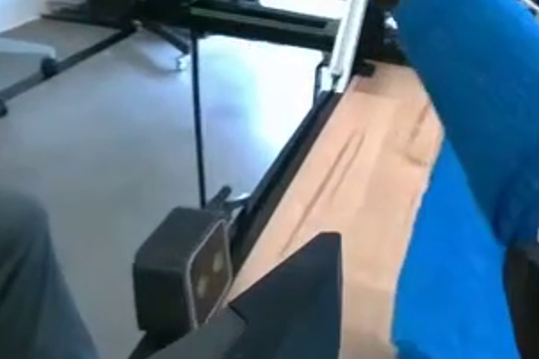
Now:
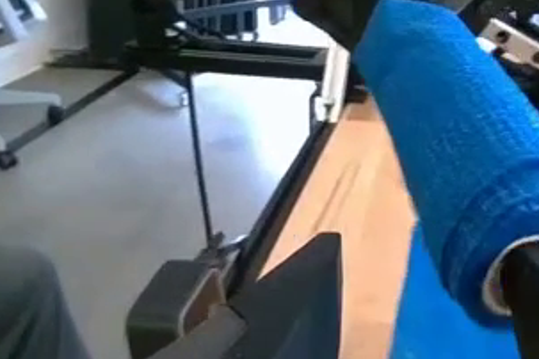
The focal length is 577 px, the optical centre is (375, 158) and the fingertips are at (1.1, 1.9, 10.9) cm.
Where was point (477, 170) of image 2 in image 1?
out of view
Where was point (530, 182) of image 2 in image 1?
out of view
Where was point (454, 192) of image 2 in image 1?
[518, 137]
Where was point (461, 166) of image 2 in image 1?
[525, 113]
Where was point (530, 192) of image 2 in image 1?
out of view
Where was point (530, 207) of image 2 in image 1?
out of view
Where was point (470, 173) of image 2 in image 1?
[535, 120]
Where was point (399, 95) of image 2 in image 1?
[447, 48]
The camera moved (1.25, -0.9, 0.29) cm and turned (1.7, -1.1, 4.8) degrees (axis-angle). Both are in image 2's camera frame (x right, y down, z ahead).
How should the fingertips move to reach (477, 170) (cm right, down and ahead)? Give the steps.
Same point in image 1: out of view, so can't triangulate
Depth ≈ 10.0 cm
Right of the camera = (x - centre x) × depth / focal length = (477 - 375) × 10.0 / 577 = 1.8 cm
Down from the camera = (y - centre y) × depth / focal length = (170 - 158) × 10.0 / 577 = 0.2 cm
Offset = (right, down, depth) - fingertips = (1.8, 0.2, 10.0) - (1.1, 1.9, 10.9) = (0.7, -1.7, -0.9) cm
Would closing now pinch that exact spot? no
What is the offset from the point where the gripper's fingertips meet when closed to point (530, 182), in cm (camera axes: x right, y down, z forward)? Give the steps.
Same point in image 1: out of view, so can't triangulate
Depth ≈ 9.7 cm
Right of the camera = (x - centre x) × depth / focal length = (530 - 375) × 9.7 / 577 = 2.6 cm
Down from the camera = (y - centre y) × depth / focal length = (182 - 158) × 9.7 / 577 = 0.4 cm
Offset = (right, down, depth) - fingertips = (2.6, 0.4, 9.7) - (1.1, 1.9, 10.9) = (1.5, -1.5, -1.2) cm
Would closing now pinch that exact spot? maybe
